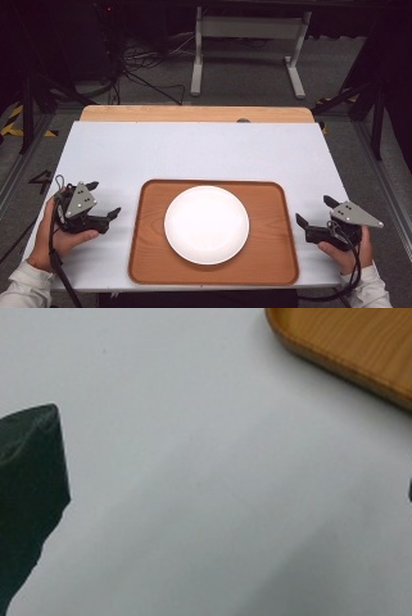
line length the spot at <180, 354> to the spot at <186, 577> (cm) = 11.3
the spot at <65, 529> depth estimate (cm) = 16.8
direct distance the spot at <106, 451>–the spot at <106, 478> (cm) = 1.4
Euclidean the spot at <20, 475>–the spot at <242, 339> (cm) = 14.6
